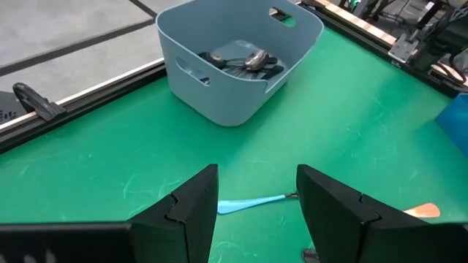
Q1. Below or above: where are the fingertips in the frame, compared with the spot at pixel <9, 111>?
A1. Below

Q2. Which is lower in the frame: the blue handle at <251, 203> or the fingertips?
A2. The blue handle at <251, 203>

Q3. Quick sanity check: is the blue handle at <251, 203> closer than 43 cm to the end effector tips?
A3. Yep

